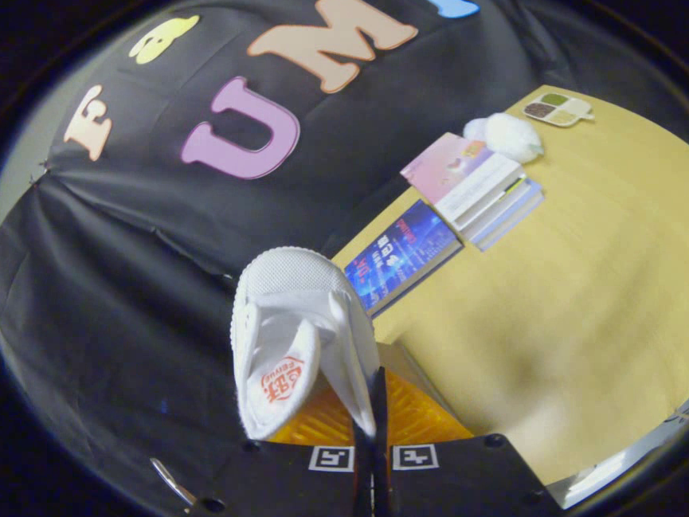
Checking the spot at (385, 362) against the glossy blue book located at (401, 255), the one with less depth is the spot at (385, 362).
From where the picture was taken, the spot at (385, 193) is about 78.4cm away.
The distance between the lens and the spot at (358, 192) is 77.5cm.
